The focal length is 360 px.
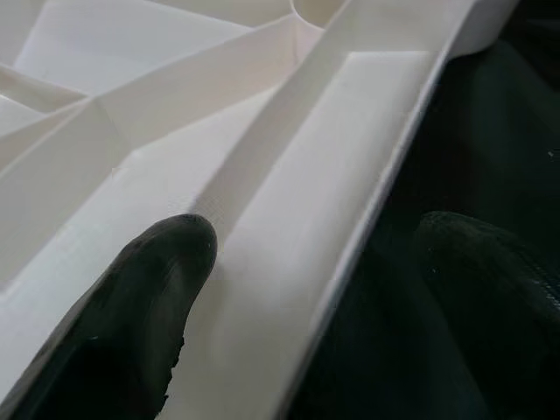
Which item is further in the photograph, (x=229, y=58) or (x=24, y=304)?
(x=229, y=58)

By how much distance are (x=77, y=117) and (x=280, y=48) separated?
0.349ft

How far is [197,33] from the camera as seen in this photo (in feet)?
0.730

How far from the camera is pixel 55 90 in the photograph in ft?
0.588

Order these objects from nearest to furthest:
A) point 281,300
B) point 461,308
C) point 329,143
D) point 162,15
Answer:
point 461,308 < point 281,300 < point 329,143 < point 162,15

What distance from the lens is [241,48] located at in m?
0.184

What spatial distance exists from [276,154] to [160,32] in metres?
0.131

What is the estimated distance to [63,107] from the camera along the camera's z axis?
0.162m

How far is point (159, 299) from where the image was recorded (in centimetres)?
6.8

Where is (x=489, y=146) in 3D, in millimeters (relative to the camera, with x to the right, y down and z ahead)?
(107, -33, 185)

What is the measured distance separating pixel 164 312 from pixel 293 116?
12.6 centimetres

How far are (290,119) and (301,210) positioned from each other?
50 mm

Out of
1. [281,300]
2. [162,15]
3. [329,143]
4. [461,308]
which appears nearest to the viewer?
[461,308]

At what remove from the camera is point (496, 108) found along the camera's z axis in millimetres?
200

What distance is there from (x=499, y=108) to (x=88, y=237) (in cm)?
22.1

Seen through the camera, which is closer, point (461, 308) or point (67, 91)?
point (461, 308)

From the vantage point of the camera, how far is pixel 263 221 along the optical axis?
0.481ft

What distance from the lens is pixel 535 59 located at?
8.61 inches

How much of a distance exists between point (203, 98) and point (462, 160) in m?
0.137

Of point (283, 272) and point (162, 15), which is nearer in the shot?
point (283, 272)

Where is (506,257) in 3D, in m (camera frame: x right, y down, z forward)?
(0.043, 0.009, 0.068)

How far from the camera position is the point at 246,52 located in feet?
0.606

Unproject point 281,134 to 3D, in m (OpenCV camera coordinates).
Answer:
(-0.002, -0.036, 0.168)
